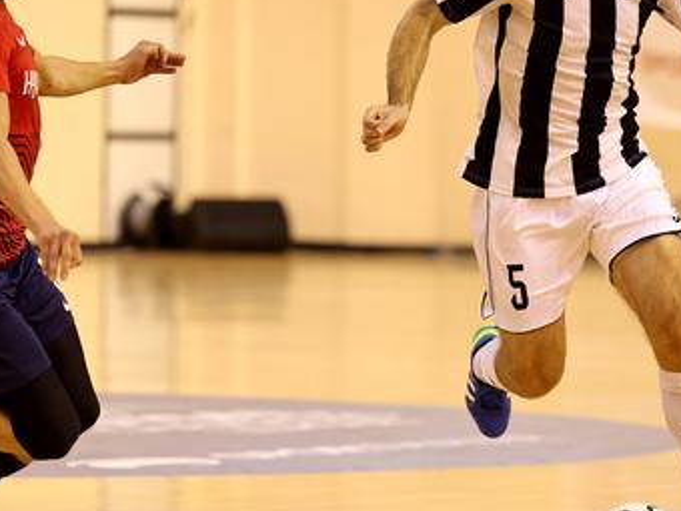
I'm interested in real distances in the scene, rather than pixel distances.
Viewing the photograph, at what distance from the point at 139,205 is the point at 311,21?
3355mm

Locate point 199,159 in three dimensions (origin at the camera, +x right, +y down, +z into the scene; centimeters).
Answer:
(-177, -120, 6751)

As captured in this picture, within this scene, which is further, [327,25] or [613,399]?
[327,25]

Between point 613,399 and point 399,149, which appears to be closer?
point 613,399

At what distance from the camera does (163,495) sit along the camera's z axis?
860 inches

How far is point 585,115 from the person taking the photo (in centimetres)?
1812

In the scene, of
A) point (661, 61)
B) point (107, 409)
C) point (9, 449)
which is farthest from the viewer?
point (661, 61)

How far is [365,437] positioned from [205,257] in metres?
36.5

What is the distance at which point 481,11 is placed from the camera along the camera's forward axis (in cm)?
1806

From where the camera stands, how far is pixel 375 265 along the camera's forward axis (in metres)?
61.9

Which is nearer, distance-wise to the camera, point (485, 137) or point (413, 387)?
point (485, 137)

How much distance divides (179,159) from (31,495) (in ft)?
148

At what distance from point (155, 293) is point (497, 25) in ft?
103

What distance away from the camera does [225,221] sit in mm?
64945

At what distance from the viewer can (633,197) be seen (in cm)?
1799

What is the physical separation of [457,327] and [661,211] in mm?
25092

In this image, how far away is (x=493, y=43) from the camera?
18.3 m

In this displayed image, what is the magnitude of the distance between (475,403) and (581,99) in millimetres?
2866

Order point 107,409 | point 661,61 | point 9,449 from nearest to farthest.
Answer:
point 9,449 < point 107,409 < point 661,61

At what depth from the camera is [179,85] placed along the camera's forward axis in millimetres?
66817

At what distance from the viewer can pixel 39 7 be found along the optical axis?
62.9 meters

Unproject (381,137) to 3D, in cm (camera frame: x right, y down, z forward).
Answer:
(13, -36, 1664)

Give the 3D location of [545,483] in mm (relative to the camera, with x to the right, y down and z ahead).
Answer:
(885, 985, 23233)
